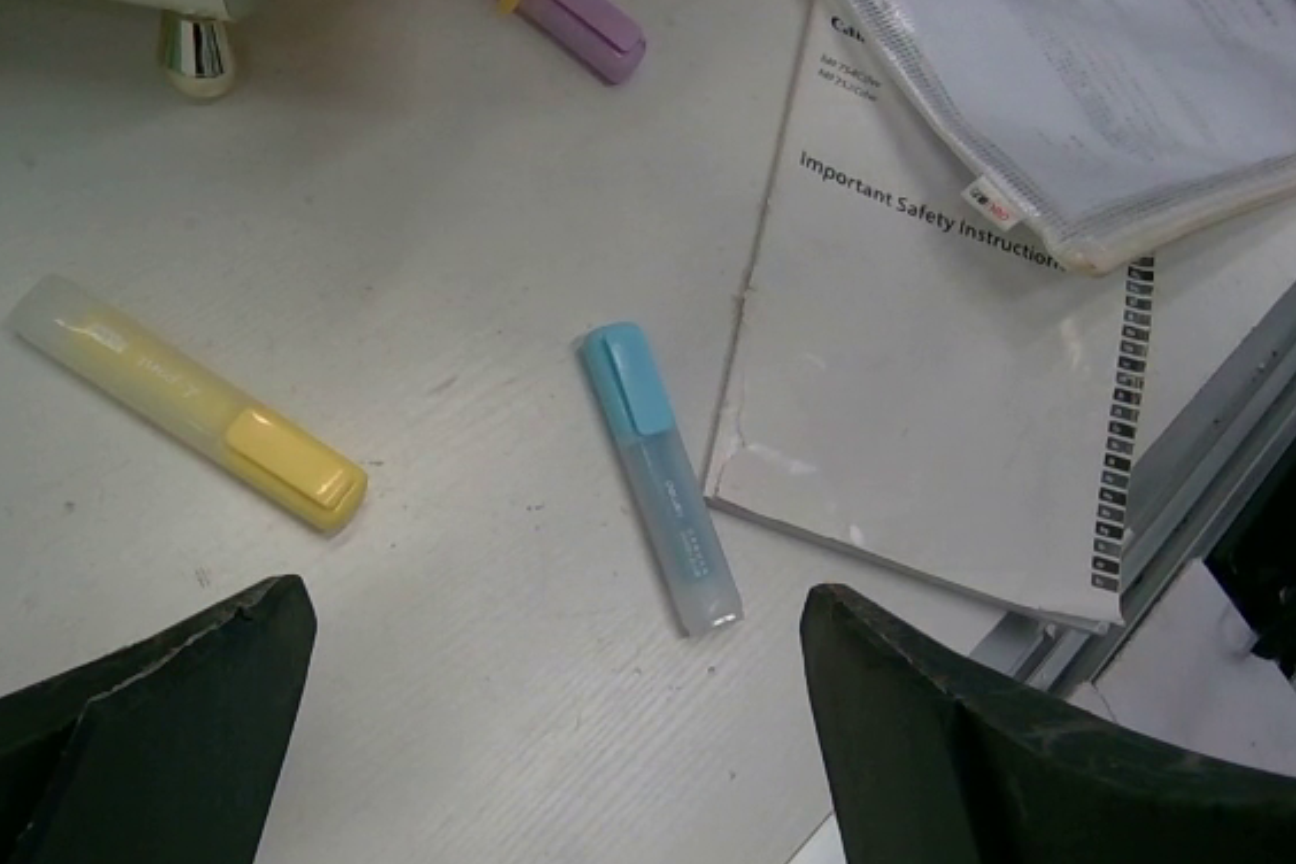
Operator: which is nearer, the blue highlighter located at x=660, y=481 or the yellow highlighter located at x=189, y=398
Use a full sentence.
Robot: In this photo, of the blue highlighter located at x=660, y=481 and the yellow highlighter located at x=189, y=398, the one closer to the camera is the yellow highlighter.
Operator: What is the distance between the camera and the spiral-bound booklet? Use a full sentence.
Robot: Measured from the camera, the spiral-bound booklet is 37.5cm away.
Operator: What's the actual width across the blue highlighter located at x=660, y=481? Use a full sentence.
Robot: The blue highlighter located at x=660, y=481 measures 2.3cm across.
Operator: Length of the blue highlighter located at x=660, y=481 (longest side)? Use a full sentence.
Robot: Based on the photo, the length of the blue highlighter located at x=660, y=481 is estimated at 11.5cm.
